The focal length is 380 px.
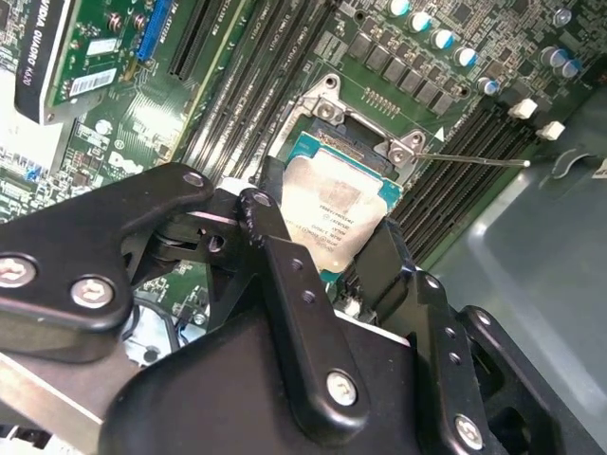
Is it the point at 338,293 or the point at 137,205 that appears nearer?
the point at 137,205

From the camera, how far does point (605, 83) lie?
0.191 metres

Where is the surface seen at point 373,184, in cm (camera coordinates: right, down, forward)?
(2.7, -1.5, 14.0)

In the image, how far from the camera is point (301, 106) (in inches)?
7.77

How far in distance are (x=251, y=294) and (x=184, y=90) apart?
0.145 metres

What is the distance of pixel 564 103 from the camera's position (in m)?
0.197

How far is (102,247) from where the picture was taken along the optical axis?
0.226 feet

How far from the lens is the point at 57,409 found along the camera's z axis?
0.178 feet

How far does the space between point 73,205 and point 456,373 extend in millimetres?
87

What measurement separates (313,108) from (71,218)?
14.6 cm

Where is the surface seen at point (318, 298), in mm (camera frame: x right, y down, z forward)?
(3, 15, 79)

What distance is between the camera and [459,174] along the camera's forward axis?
0.212 meters

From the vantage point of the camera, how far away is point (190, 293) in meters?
0.259

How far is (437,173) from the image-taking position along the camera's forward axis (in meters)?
0.213

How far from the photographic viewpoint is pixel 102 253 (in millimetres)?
68

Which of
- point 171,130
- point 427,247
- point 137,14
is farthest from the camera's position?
point 427,247

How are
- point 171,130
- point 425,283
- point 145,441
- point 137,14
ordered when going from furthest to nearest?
point 171,130
point 137,14
point 425,283
point 145,441

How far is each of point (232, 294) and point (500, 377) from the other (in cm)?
7.4

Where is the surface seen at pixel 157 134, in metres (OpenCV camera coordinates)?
(-0.079, -0.050, 0.206)

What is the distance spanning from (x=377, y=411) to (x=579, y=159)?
0.186 m

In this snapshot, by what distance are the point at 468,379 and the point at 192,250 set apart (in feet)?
0.244

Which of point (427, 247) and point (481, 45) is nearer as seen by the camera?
point (481, 45)

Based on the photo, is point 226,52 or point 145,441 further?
point 226,52
